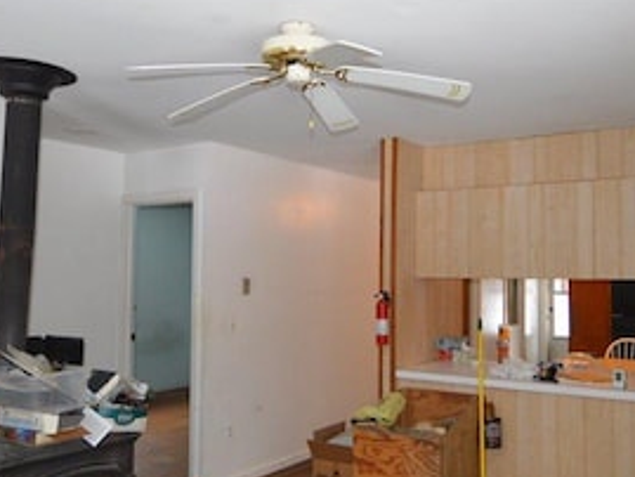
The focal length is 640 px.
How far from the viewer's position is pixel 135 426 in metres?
2.93

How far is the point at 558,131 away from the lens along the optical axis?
3946 mm

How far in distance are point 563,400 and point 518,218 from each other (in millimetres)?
1165

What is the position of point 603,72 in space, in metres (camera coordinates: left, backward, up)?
(-1.29, -2.83, 0.74)

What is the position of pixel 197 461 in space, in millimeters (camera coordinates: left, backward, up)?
(788, -4327, -1489)

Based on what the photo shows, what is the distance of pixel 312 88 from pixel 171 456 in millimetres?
3761

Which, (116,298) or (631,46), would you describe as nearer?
(631,46)

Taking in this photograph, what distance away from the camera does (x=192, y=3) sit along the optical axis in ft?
7.25

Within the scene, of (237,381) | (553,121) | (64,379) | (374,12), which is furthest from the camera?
(237,381)

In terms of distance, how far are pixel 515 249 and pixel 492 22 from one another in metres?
2.10

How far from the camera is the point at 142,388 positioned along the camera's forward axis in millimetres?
3013

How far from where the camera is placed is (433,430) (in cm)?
352

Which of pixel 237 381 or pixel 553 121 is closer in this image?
pixel 553 121

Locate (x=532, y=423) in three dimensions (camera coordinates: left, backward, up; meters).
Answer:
(-1.28, -3.76, -1.10)

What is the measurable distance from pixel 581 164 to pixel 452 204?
878mm

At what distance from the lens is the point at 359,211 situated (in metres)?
6.01

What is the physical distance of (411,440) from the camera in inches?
137

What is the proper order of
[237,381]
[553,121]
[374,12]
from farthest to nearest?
[237,381] → [553,121] → [374,12]

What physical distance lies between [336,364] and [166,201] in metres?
2.09

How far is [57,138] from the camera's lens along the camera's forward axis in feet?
14.7

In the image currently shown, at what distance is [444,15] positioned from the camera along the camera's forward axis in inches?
88.8

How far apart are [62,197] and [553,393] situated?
139 inches

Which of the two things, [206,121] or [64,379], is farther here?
[206,121]
